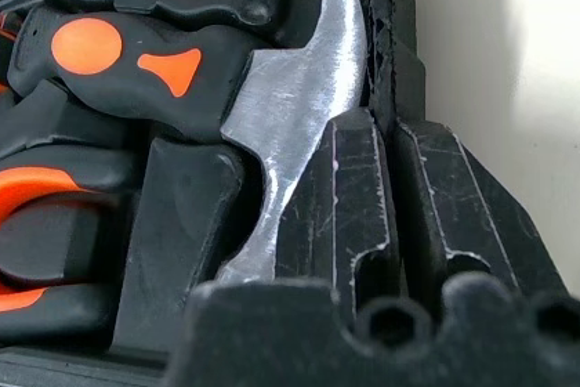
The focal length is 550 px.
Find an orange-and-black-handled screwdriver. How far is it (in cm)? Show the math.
Position in the image: (129, 65)
Edge pixels: (120, 116), (147, 18)
Size in the image = √((147 - 120)² + (116 - 18)²) = 102 px
Actual size ≈ 2.8 cm
Distance from the camera = focal length × actual size / size in the image = 550 × 2.8 / 102 = 15.1 cm
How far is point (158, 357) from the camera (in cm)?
11.2
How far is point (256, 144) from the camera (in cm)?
11.9
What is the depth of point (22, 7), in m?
0.196
